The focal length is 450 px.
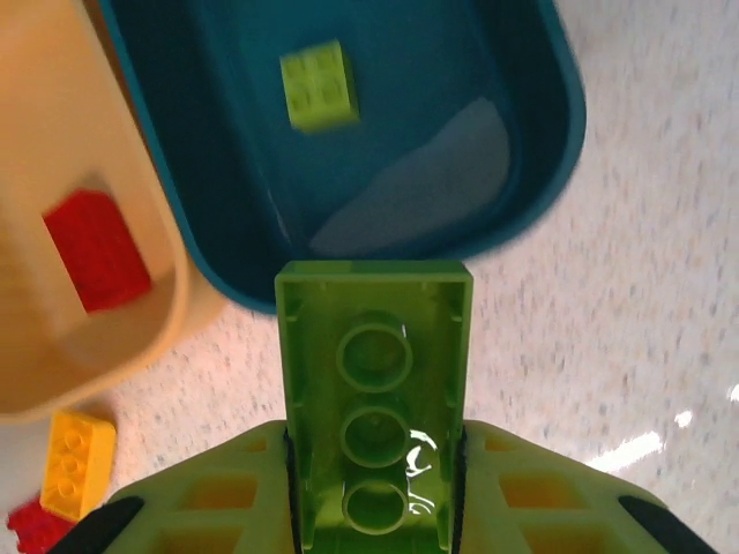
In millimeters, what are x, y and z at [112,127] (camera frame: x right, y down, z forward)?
(-155, -92, 268)

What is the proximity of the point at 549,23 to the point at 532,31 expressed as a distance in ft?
0.04

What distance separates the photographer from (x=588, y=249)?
0.705ft

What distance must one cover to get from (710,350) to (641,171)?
0.289 feet

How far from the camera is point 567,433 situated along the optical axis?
0.729 ft

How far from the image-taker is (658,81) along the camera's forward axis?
0.666 ft

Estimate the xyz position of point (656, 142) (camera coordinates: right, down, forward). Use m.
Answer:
(0.131, -0.064, 0.205)

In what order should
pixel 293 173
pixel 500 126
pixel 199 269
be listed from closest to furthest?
1. pixel 199 269
2. pixel 500 126
3. pixel 293 173

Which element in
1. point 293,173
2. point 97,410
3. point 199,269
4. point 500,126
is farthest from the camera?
point 97,410

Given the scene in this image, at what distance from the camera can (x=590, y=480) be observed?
0.07m

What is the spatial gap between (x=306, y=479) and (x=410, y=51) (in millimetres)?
213

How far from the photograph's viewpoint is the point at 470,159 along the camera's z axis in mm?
221

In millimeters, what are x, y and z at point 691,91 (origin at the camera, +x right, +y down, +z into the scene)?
(143, -85, 200)

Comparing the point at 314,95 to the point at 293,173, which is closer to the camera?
the point at 314,95

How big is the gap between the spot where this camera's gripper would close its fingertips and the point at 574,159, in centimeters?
11.8

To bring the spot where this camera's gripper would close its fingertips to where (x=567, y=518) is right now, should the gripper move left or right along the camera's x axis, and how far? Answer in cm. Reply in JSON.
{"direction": "right", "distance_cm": 2.3}

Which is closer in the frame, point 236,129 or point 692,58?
point 692,58

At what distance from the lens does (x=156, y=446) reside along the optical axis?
0.28 meters

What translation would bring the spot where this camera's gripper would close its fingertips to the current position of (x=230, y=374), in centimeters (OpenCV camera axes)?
(-8.4, 2.0, 17.2)

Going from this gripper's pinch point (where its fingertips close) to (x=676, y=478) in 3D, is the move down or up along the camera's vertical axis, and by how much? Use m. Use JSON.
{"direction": "down", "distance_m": 0.059}

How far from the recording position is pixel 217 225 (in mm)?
207

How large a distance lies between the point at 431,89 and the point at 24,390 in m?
0.27

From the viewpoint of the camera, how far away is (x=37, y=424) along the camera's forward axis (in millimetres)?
301

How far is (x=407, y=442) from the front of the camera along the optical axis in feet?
0.26

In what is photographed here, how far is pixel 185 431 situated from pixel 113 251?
11.5cm

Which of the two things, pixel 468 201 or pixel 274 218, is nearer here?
pixel 468 201
